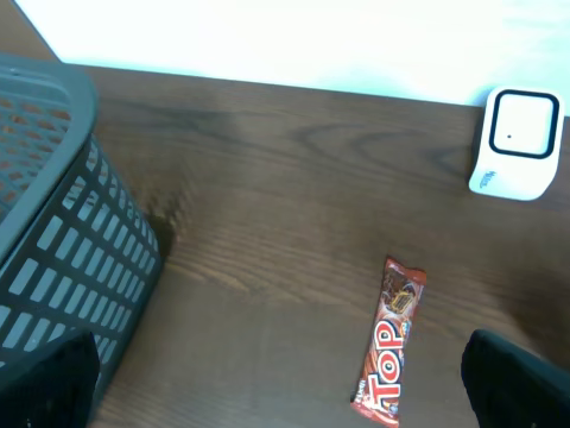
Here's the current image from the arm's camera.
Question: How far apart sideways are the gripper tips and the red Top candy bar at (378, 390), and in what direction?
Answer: To line the gripper up with the red Top candy bar at (378, 390), it needs to move 109mm right.

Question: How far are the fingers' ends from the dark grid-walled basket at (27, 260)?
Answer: The distance from the fingertips to the dark grid-walled basket at (27, 260) is 255mm.

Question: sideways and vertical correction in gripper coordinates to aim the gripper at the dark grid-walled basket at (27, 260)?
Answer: The sideways and vertical offset from the gripper's axis to the dark grid-walled basket at (27, 260) is 180mm left and 80mm down.

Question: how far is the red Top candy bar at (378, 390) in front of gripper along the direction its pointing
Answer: Ignoring sideways offset, the red Top candy bar at (378, 390) is ahead of the fingertips along the gripper's pointing direction by 217mm.

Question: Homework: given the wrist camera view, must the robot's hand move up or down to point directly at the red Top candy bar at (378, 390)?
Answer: The gripper, to aim squarely at the red Top candy bar at (378, 390), must move in the image down.

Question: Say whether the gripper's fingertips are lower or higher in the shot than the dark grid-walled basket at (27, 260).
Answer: The gripper's fingertips are lower in the shot.

